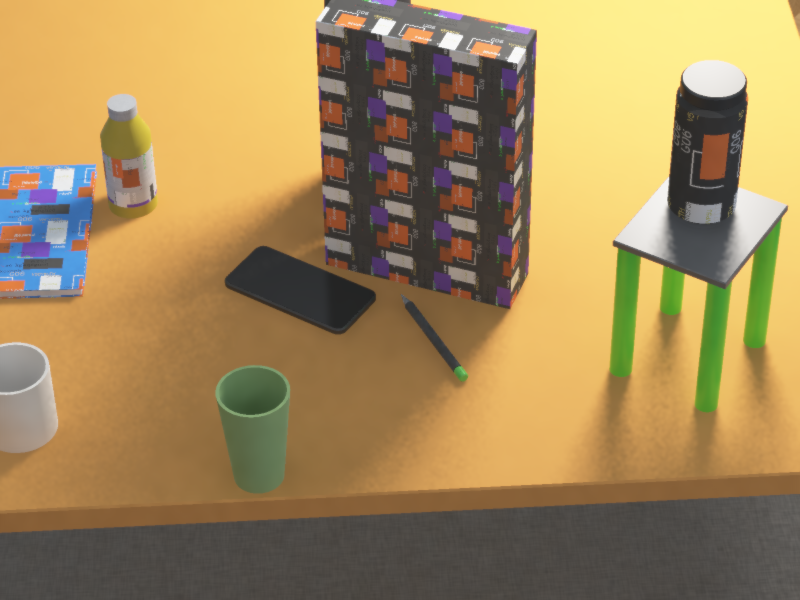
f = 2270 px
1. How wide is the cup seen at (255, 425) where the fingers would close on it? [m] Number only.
0.06
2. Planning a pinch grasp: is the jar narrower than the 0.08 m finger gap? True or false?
True.
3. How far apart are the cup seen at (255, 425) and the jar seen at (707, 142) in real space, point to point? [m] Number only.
0.48
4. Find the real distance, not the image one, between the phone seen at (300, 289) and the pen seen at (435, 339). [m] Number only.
0.16
